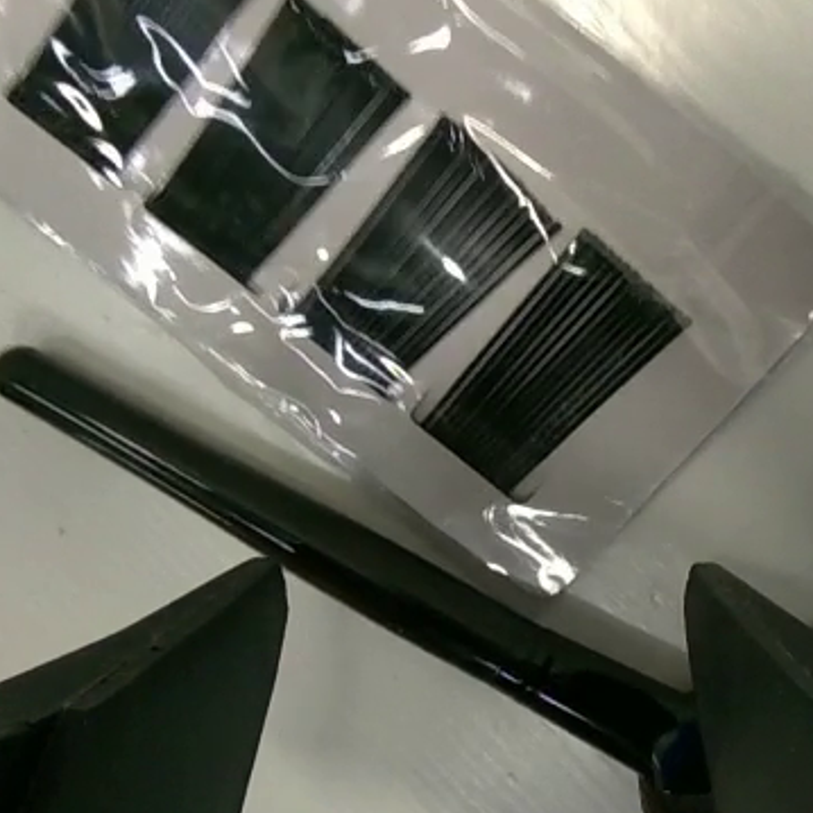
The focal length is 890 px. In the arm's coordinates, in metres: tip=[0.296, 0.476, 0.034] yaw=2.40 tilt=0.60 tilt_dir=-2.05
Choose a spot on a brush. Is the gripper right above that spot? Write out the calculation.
Brush: at (338, 562)
Where the gripper would land: (497, 549)
Gap right in the picture ~ -0.028 m
Gap up in the picture ~ -0.002 m
Picture right, in the arm's axes = (cos(yaw), sin(yaw)) = (cos(2.40), sin(2.40)) = (-0.737, 0.675)
Picture up, in the arm's axes = (-sin(yaw), cos(yaw)) = (-0.675, -0.737)
Move = gap right * picture right + gap up * picture up = -0.028 * (-0.737, 0.675) + (-0.002) * (-0.675, -0.737) = (0.022, -0.017) m
New position = tip + move = (0.296, 0.476) + (0.022, -0.017) = (0.318, 0.459) m
Length of the move = sqrt(0.022**2 + (-0.017)**2) = 0.028 m
Lined up (within 0.02 m)? 0.028 >= 0.02, so no
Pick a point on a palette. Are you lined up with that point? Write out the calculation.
Palette: at (372, 211)
Where the gripper would land: (497, 549)
Gap right in the picture ~ -0.020 m
Gap up in the picture ~ 0.059 m
Picture right, in the arm's axes = (cos(yaw), sin(yaw)) = (cos(2.40), sin(2.40)) = (-0.737, 0.675)
Picture up, in the arm's axes = (-sin(yaw), cos(yaw)) = (-0.675, -0.737)
Move = gap right * picture right + gap up * picture up = -0.020 * (-0.737, 0.675) + 0.059 * (-0.675, -0.737) = (-0.025, -0.057) m
New position = tip + move = (0.296, 0.476) + (-0.025, -0.057) = (0.271, 0.419) m
Length of the move = sqrt((-0.025)**2 + (-0.057)**2) = 0.062 m
Lined up (within 0.02 m)? 0.062 >= 0.02, so no
